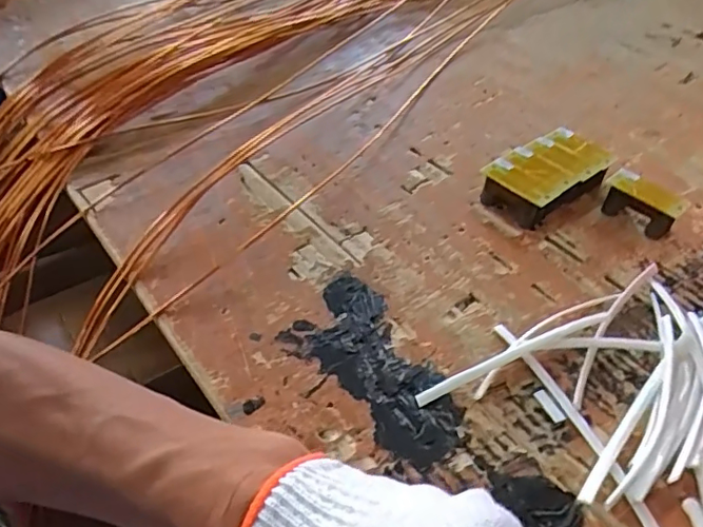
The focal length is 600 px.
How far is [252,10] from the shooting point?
3.039ft

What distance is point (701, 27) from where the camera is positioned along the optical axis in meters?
0.981

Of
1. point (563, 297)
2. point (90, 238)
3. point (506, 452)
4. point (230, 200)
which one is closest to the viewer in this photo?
point (506, 452)

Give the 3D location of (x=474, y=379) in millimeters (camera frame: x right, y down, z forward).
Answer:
(90, 86, 439)

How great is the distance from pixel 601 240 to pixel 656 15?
63.1 cm

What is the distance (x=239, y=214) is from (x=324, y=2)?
1.778ft

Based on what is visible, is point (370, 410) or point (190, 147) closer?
point (370, 410)

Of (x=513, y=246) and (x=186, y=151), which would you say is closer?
(x=513, y=246)

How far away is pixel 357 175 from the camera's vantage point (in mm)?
626

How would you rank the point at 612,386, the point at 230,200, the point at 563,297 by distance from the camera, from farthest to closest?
the point at 230,200, the point at 563,297, the point at 612,386

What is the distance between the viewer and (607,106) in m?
0.781

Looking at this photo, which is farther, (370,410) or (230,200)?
(230,200)

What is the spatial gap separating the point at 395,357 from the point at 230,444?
9.11 inches

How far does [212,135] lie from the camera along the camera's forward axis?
668 millimetres

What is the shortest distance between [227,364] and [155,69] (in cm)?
41.1

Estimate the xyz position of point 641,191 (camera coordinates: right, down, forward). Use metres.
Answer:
(0.274, -0.068, 0.581)

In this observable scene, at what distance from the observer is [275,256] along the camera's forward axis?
1.752 feet

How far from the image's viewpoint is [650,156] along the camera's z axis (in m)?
0.698

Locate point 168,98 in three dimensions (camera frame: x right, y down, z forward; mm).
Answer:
(-219, -196, 706)

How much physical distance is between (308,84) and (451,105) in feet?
0.597

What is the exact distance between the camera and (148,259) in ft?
1.717

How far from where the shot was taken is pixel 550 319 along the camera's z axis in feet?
1.584

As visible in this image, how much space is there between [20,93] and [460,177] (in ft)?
1.819
